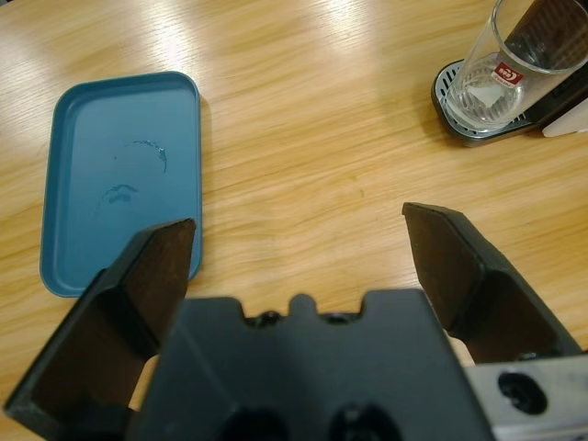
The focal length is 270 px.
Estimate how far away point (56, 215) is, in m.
0.293
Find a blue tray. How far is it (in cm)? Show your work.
Location: (123, 169)
Opposite edges: (45, 185), (199, 183)
Size in the image = sqrt((199 - 45)^2 + (185 - 183)^2) = 154 px
Physical size ≈ 17.3 cm
Distance = focal length * physical size / size in the image = 270 * 17.3 / 154 = 30.3 cm
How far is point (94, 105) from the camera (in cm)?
31.0
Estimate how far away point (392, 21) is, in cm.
30.4
